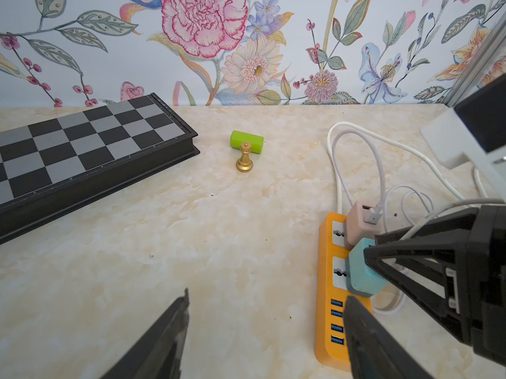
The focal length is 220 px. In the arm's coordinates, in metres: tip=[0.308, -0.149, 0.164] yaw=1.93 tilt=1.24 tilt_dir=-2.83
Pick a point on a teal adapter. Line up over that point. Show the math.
Teal adapter: pixel (364, 282)
Spot straight below the gripper: (245, 363)
Error right in the image: about 0.107 m
Error up in the image: about 0.052 m
Image right, in the arm's axes = (cos(yaw), sin(yaw)) = (cos(1.93), sin(1.93)) = (-0.352, 0.936)
Image up, in the arm's axes = (-sin(yaw), cos(yaw)) = (-0.936, -0.352)
Move = error right * image right + error up * image up = 0.107 * (-0.352, 0.936) + 0.052 * (-0.936, -0.352) = (-0.086, 0.082) m
Goal = tip + move = (0.308, -0.149) + (-0.086, 0.082) = (0.222, -0.067) m
Distance to move = sqrt((-0.086)^2 + 0.082^2) = 0.119 m
Lined up to begin with (within 0.02 m)? 0.119 >= 0.02, so no
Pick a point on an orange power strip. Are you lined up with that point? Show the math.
Orange power strip: pixel (330, 340)
Spot straight below the gripper: (245, 363)
Error right in the image: about 0.075 m
Error up in the image: about 0.012 m
Image right, in the arm's axes = (cos(yaw), sin(yaw)) = (cos(1.93), sin(1.93)) = (-0.352, 0.936)
Image up, in the arm's axes = (-sin(yaw), cos(yaw)) = (-0.936, -0.352)
Move = error right * image right + error up * image up = 0.075 * (-0.352, 0.936) + 0.012 * (-0.936, -0.352) = (-0.038, 0.066) m
Goal = tip + move = (0.308, -0.149) + (-0.038, 0.066) = (0.270, -0.083) m
Distance to move = sqrt((-0.038)^2 + 0.066^2) = 0.076 m
Lined up (within 0.02 m)? 0.076 >= 0.02, so no
